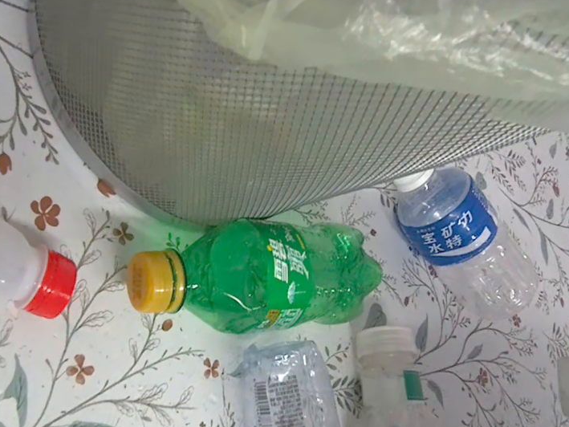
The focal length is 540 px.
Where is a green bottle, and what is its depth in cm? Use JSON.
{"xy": [261, 275], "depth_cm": 28.8}
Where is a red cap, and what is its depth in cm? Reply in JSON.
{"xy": [52, 295], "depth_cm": 25.3}
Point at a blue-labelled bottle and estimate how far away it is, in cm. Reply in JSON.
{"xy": [448, 221], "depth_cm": 41.4}
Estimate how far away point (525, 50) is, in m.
0.132
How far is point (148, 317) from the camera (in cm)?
30.6
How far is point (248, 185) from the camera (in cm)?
25.8
